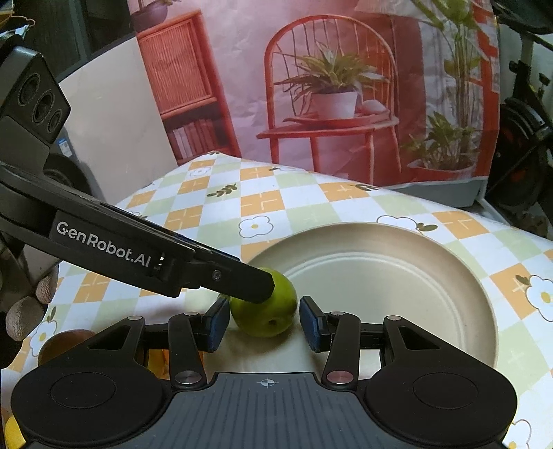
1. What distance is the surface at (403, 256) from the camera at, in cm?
That's 19.1 cm.
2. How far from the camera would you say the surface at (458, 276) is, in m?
Around 0.152 m.
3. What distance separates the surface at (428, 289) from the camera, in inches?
It's roughly 6.5 in from the lens.
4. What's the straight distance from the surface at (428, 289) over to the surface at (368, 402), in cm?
About 15.9 cm.
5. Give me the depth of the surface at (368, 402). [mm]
I'd estimate 44 mm.
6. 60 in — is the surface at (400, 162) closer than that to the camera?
yep
